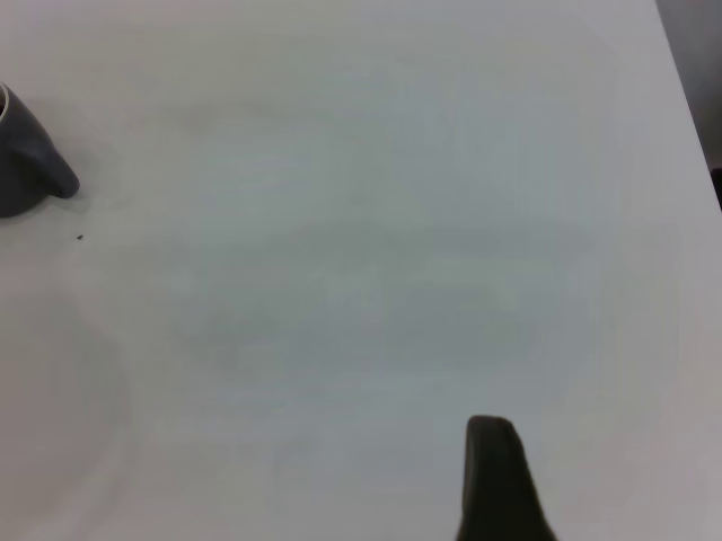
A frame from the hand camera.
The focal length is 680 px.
Of the spot at pixel column 666, row 397 and the spot at pixel column 521, row 104, the one nearer the lens is the spot at pixel column 666, row 397.
From the viewpoint of this photo, the spot at pixel column 91, row 165 is 59.3 cm away.
From the spot at pixel column 607, row 299 to the spot at pixel column 91, row 165 it is 43.7 cm.
The spot at pixel column 36, row 58 lies at a distance from the spot at pixel column 346, row 206 of about 34.3 cm.
